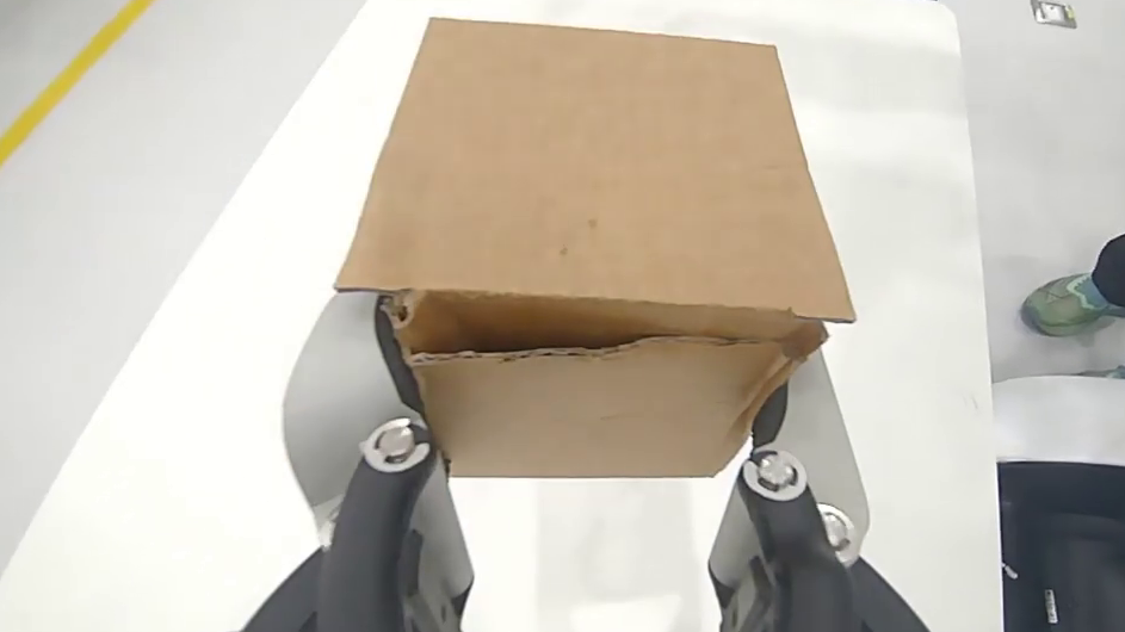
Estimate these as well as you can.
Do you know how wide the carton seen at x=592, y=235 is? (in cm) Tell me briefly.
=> Just about 8.0 centimeters.
